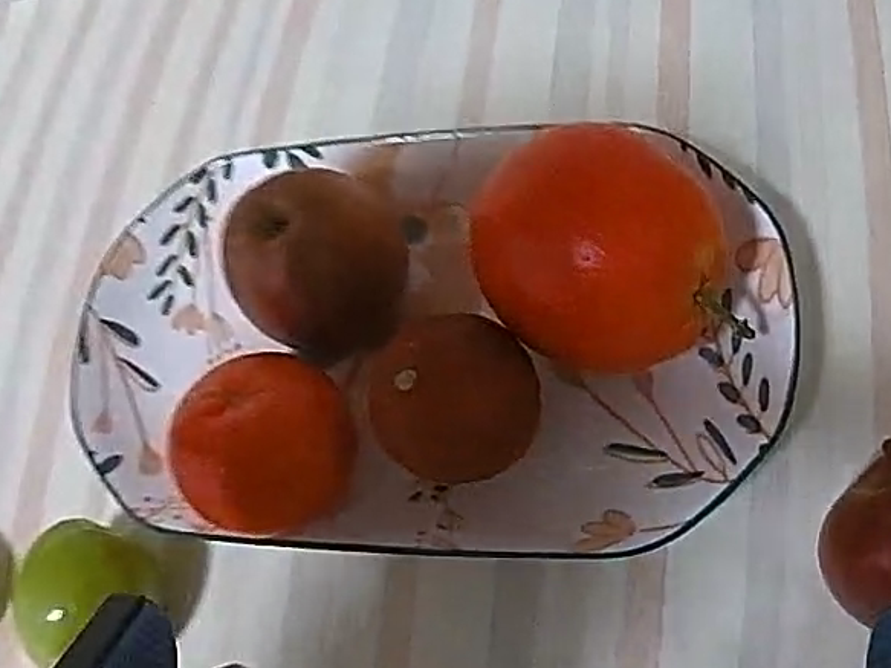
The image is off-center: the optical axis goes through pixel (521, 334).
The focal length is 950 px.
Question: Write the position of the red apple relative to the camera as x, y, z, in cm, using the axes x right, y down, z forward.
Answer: (-6.7, -2.9, 30.8)

